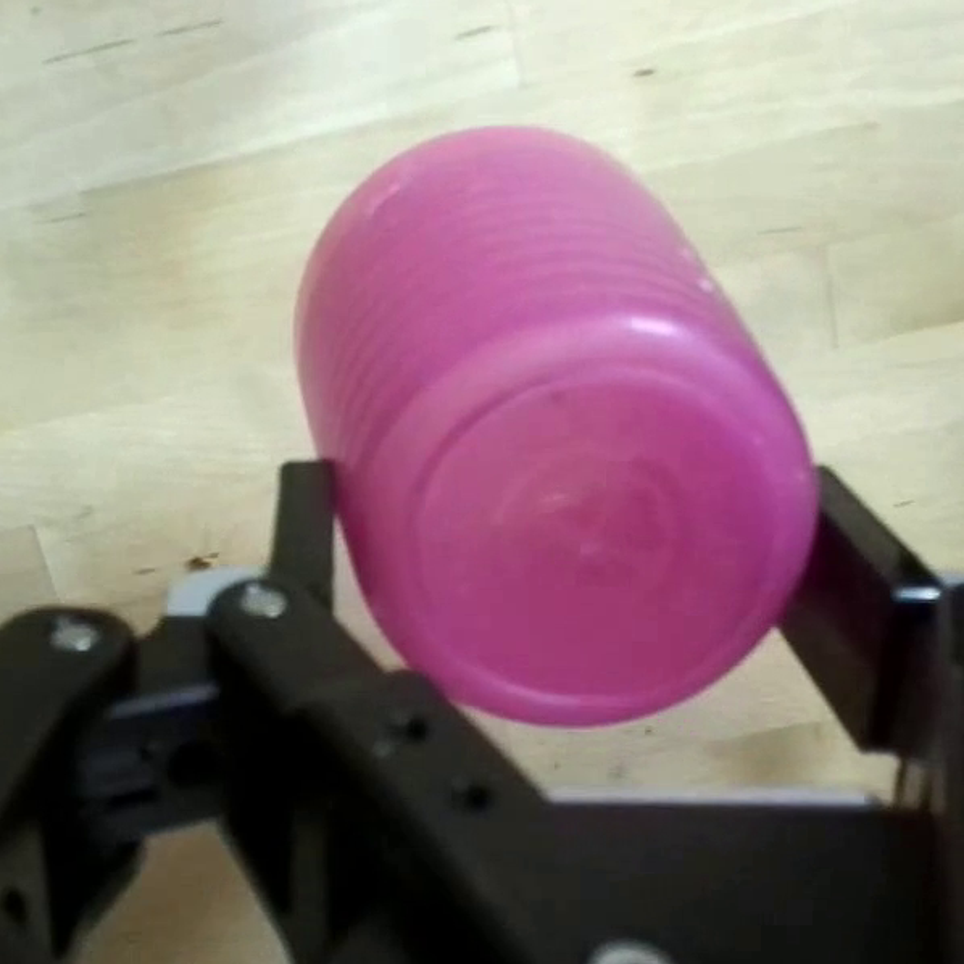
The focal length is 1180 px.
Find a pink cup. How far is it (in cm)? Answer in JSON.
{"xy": [556, 437], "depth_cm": 13.8}
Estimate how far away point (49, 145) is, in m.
0.248
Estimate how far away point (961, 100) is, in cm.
24.5
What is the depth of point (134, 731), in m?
0.113
